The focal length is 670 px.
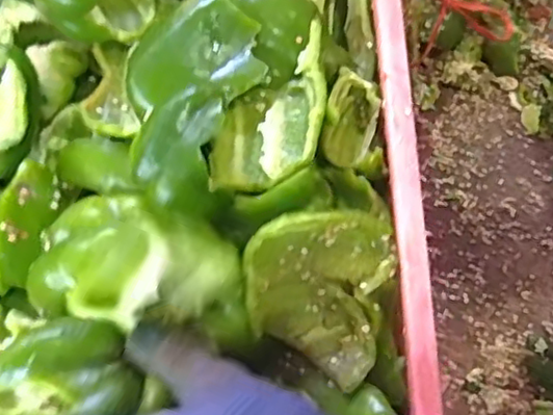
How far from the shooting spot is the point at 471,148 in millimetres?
675

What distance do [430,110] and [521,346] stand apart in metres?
0.259

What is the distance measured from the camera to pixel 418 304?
381mm

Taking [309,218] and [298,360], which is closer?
[309,218]

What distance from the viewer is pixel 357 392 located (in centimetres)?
39.5

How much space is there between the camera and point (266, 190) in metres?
0.406

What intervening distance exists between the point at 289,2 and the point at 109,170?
159 mm

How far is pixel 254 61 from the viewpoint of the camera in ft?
1.422

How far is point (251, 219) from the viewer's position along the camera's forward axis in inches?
16.34

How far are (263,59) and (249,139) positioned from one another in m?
0.056

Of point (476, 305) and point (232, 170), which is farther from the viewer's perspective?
point (476, 305)

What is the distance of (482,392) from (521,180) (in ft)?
0.707

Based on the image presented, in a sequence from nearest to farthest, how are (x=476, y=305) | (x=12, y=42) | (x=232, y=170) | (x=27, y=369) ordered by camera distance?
(x=27, y=369)
(x=232, y=170)
(x=12, y=42)
(x=476, y=305)

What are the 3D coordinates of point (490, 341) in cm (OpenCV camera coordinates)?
(21.0, 13.3, 64.1)

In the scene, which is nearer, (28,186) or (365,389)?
(365,389)

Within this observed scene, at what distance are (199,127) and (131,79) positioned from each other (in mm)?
78

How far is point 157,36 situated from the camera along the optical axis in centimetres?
44.1

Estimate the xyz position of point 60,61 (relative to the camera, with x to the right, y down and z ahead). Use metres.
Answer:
(-0.141, -0.098, 0.481)

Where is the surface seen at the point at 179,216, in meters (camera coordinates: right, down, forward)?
(-0.047, 0.004, 0.356)

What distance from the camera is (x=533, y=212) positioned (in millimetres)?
652

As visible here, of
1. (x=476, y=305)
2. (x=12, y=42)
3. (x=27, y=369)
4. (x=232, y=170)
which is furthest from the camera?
(x=476, y=305)

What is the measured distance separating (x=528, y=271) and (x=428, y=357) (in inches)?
12.46

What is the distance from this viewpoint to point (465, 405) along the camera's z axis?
0.635 meters
